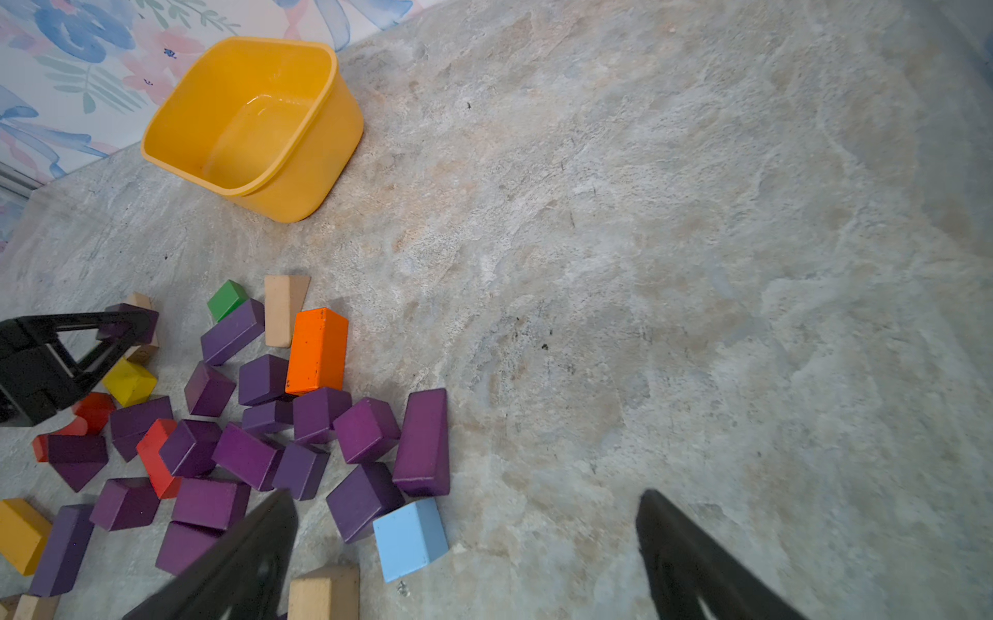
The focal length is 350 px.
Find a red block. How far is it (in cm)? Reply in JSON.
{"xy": [163, 481], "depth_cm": 31.0}
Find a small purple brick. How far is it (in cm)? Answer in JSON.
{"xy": [239, 328], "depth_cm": 34.1}
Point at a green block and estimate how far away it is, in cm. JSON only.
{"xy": [229, 298], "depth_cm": 36.2}
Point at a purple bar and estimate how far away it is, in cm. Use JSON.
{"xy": [422, 476], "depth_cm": 23.6}
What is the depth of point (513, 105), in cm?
35.7
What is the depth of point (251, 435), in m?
0.299
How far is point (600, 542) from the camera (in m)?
0.213
